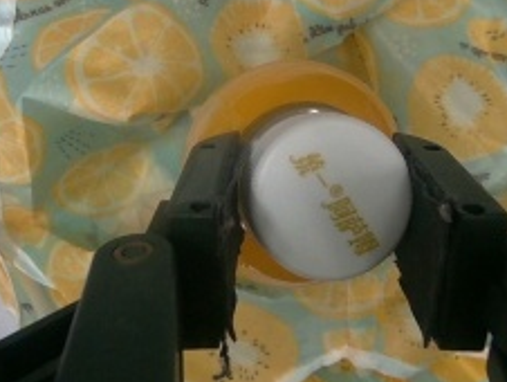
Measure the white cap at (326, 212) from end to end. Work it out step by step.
Physical size ≈ 3.2 cm
Edge pixels: (326, 111), (326, 279)
Apparent size = 279 − 111 = 168 px
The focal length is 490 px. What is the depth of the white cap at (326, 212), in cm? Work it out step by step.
Distance = focal length × physical size / apparent size = 490 × 3.2 / 168 = 9.3 cm
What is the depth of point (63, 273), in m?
0.205
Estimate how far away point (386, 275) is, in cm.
19.6
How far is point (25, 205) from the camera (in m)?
0.214
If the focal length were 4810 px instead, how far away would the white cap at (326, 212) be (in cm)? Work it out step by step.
Distance = focal length × physical size / apparent size = 4810 × 3.2 / 168 = 91.6 cm
